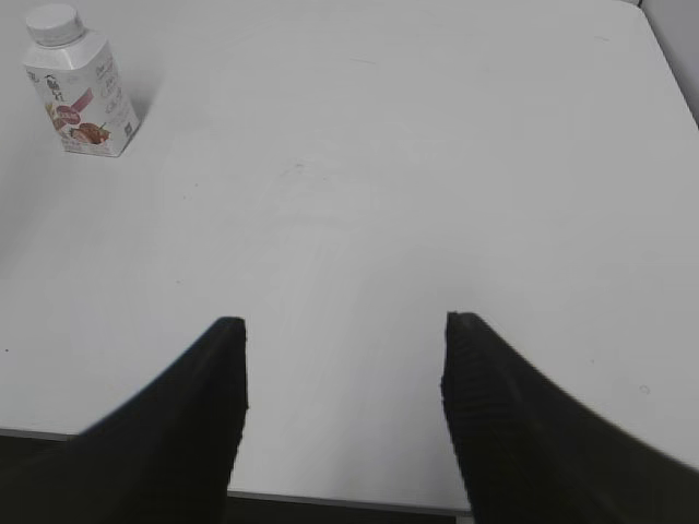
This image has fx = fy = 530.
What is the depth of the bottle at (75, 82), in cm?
39.0
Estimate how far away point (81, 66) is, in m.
0.393
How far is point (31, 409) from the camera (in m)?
0.337
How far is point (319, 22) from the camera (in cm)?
59.0
